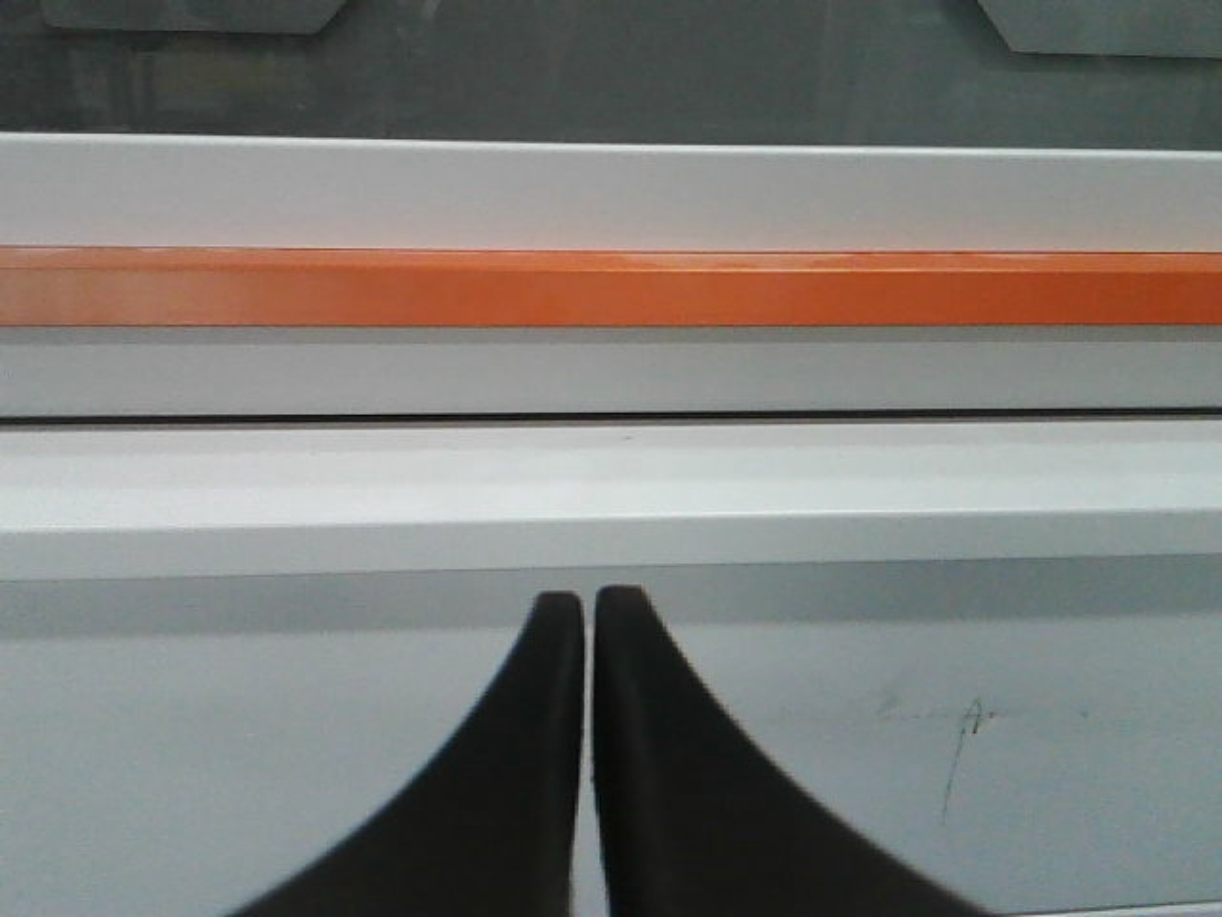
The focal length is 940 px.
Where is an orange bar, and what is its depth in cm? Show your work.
Position in the image: (281, 287)
Opposite edges: (611, 253), (611, 325)
Apparent span = 325 - 253 = 72 px
Physical span: about 2.6 cm
Distance = focal length * physical span / apparent span = 940 * 2.6 / 72 = 33.9 cm
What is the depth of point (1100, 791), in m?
0.388
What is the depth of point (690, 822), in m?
0.069
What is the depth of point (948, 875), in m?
0.397
